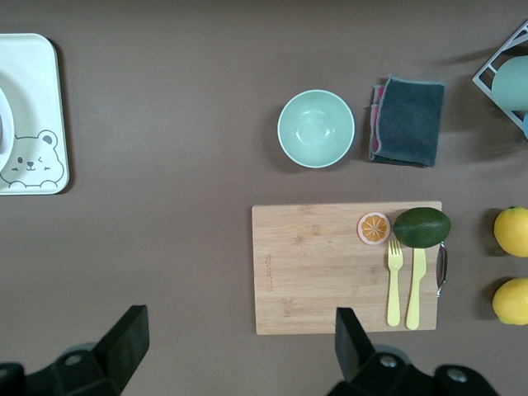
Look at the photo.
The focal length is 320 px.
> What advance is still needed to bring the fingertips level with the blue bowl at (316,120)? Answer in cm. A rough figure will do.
I'd say 39 cm.
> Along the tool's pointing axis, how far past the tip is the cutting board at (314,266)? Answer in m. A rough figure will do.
0.39 m forward.
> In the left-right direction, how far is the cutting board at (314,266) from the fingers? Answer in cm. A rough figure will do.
For the cutting board at (314,266): 10 cm to the right.
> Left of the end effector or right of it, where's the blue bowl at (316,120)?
I'm going with right.
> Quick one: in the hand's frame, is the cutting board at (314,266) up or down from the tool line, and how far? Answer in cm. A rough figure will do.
In the tool frame, the vertical correction needed to align with the cutting board at (314,266) is 10 cm down.
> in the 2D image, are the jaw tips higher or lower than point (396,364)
In the 2D image, the jaw tips appear higher than point (396,364).
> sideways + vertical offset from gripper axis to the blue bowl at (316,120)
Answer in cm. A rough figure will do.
In the gripper's own frame, pointing the fingers straight at the blue bowl at (316,120) calls for a shift of 10 cm to the right and 15 cm up.
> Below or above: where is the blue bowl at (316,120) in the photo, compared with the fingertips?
In the photo, the blue bowl at (316,120) is above the fingertips.
